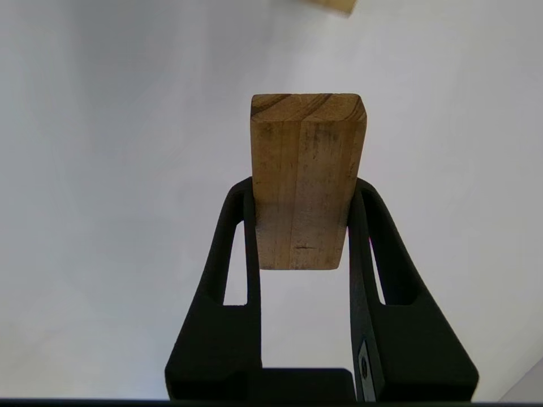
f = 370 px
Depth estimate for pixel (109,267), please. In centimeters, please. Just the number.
33.4

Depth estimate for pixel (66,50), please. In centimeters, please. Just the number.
23.9

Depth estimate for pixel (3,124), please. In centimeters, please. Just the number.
24.0

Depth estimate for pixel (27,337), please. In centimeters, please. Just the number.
32.4

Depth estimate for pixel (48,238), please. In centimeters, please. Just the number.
29.2

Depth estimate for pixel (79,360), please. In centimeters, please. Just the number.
36.4

